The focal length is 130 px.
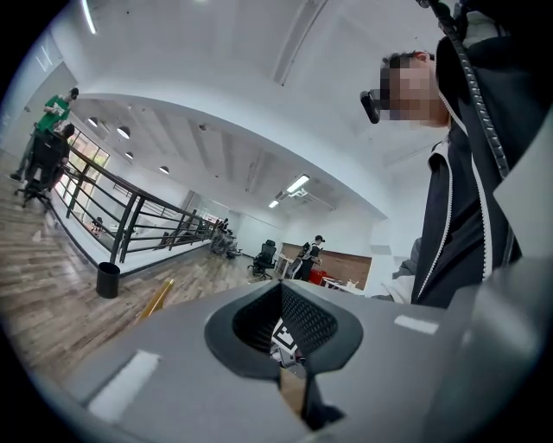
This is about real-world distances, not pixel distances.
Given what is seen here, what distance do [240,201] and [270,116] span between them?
16.316 feet

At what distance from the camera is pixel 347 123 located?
193.3cm

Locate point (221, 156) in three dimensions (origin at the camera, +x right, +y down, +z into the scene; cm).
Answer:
(-220.7, -238.2, 457.3)

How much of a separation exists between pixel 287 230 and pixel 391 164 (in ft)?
17.395

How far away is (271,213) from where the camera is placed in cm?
638.0

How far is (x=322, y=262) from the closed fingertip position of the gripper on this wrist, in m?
4.053

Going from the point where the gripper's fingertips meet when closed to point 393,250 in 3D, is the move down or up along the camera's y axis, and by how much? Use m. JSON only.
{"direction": "down", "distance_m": 0.529}

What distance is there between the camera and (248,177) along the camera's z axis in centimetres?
546.6

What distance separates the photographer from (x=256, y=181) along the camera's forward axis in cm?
549.1

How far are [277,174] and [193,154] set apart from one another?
4.066m

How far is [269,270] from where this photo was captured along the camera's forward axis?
5.069 metres

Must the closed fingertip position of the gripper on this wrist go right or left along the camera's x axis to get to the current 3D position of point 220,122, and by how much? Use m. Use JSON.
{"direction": "left", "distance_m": 0.729}

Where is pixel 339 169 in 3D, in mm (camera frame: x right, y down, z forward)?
(876, -696, 1722)

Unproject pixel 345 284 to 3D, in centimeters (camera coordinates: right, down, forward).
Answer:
(138.7, 139.2, 236.5)

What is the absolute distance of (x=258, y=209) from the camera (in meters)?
6.271

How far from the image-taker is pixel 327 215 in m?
4.302

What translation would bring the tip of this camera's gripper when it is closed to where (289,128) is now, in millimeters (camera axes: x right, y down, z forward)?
(136, -1257, 1455)

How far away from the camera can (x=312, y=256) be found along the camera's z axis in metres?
3.081

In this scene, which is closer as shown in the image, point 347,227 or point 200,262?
point 200,262

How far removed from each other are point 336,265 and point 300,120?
334.4 cm

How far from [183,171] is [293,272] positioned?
6862 mm

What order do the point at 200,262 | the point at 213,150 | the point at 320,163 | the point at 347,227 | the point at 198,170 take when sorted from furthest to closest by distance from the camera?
the point at 198,170
the point at 213,150
the point at 347,227
the point at 200,262
the point at 320,163

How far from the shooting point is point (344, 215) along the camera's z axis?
3.531 meters

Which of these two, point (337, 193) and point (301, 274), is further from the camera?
point (337, 193)

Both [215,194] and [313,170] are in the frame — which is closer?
[313,170]

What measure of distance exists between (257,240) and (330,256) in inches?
136.09

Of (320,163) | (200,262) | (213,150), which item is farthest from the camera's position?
(213,150)
